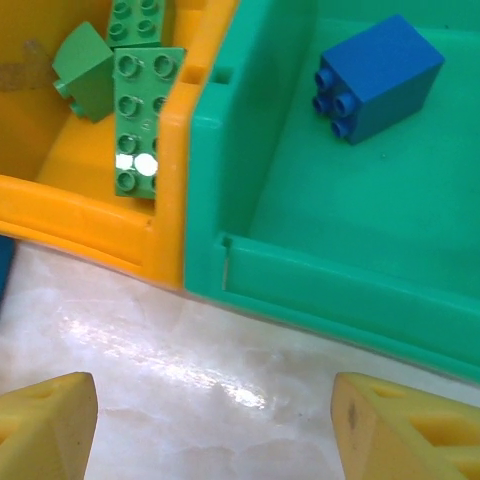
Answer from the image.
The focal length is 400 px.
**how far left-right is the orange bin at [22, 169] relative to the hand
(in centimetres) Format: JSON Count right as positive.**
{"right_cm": -9.8}

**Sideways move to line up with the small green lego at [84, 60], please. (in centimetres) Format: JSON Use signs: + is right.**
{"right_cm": -6.3}

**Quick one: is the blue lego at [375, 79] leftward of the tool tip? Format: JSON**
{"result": false}

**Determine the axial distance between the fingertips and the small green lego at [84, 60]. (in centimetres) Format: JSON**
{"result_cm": 14.6}

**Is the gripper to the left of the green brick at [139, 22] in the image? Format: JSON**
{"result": false}

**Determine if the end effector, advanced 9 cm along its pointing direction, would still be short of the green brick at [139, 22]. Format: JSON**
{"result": true}

